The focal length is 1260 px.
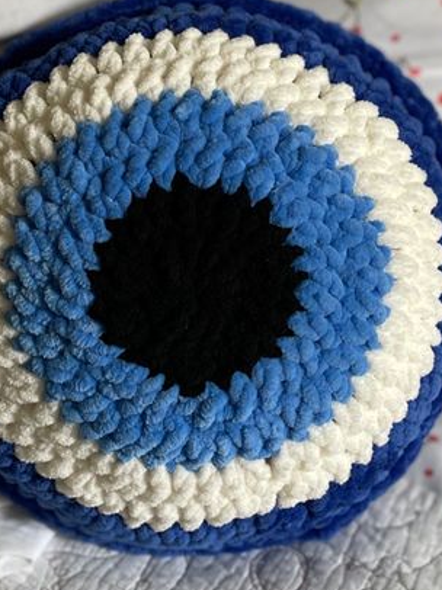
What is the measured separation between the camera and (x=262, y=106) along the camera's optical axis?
66cm

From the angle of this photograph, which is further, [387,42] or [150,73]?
[387,42]

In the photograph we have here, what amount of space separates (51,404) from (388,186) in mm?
213

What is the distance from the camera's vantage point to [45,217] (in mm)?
649

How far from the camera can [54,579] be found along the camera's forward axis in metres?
0.78

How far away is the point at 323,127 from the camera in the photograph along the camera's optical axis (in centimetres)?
66

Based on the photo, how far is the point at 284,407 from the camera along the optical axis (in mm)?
656

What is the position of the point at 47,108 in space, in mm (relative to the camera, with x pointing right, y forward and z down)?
(-93, 667, -100)

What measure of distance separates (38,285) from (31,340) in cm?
3

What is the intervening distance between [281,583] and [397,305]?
0.69 feet

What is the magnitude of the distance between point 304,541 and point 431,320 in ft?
0.61

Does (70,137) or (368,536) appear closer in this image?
(70,137)

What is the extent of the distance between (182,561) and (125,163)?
28 cm

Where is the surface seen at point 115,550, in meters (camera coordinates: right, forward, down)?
(-0.07, 0.79, 0.16)

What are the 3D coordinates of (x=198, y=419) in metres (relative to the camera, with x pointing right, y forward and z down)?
(-0.01, 0.65, 0.06)

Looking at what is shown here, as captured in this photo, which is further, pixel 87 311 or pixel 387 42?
pixel 387 42

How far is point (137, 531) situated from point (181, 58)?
0.87ft

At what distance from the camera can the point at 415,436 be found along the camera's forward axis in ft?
2.39

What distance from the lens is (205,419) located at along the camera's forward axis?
0.65 m

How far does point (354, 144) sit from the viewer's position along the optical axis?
2.19ft

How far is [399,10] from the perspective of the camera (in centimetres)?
88
